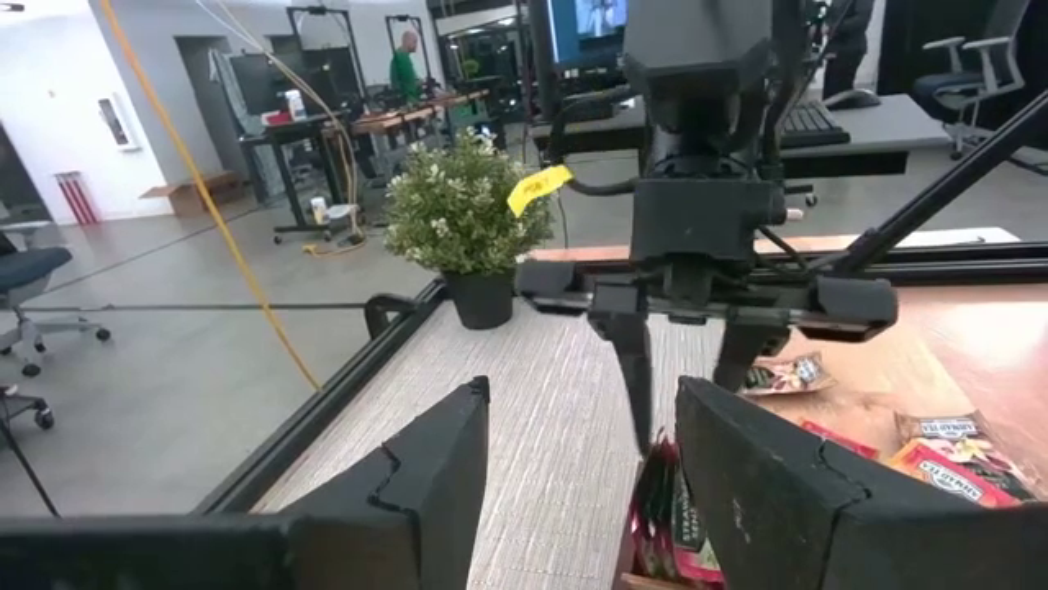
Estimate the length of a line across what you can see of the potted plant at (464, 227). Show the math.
Physical span ≈ 14.3 cm
Edge pixels: (426, 266), (522, 170)
Span in the image = √((522 - 426)² + (266 - 170)²) = 136 px
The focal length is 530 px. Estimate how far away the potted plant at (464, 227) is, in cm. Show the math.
Distance = focal length · physical span / span in the image = 530 · 14.3 / 136 = 55.7 cm
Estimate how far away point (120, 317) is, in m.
3.418
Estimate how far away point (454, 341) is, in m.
0.615
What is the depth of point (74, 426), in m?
2.245
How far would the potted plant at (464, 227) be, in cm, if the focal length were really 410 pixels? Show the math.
Distance = focal length · physical span / span in the image = 410 · 14.3 / 136 = 43.1 cm
